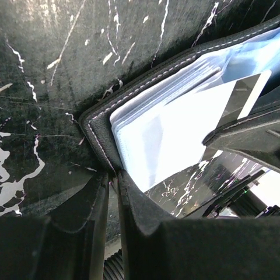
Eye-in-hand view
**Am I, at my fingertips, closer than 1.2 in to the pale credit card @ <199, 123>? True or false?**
false

